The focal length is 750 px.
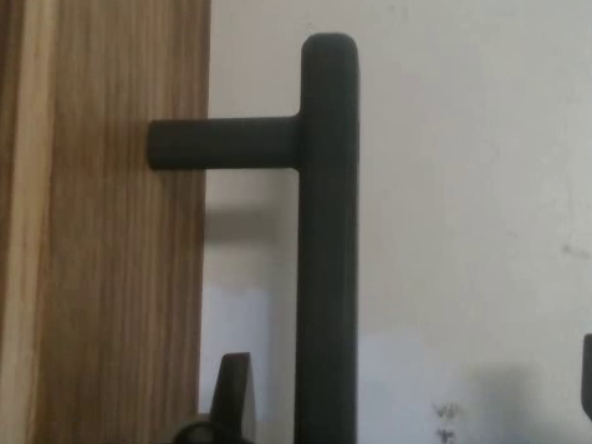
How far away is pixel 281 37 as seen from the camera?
272 mm

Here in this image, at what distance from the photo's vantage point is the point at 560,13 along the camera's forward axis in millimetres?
258

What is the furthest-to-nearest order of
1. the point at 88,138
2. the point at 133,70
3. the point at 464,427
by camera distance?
1. the point at 464,427
2. the point at 133,70
3. the point at 88,138

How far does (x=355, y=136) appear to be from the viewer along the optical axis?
200mm

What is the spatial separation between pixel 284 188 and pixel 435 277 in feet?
0.199

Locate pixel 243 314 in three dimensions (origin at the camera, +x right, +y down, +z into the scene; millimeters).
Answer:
(-18, 32, 259)

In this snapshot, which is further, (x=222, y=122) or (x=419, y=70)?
(x=419, y=70)

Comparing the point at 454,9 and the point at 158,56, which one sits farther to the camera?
the point at 454,9

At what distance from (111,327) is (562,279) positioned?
147 millimetres

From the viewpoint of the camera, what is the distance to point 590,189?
24.8 centimetres

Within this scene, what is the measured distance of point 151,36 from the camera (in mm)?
205

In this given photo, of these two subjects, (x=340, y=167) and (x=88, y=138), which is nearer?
(x=88, y=138)

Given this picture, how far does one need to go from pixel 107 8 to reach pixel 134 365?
0.285 ft

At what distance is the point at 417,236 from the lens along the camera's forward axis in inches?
10.03

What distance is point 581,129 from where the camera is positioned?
252 millimetres

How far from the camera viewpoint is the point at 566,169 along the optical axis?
0.250 m

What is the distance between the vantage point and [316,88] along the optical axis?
20.1 cm

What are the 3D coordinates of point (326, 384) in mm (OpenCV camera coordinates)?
(7, 40, 184)

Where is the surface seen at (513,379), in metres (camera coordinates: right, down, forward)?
(0.070, 0.051, 0.243)

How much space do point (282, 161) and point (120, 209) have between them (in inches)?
1.93

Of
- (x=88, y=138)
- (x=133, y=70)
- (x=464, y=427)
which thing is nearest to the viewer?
(x=88, y=138)

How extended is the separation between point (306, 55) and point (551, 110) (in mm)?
95

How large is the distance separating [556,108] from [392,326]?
3.56 inches
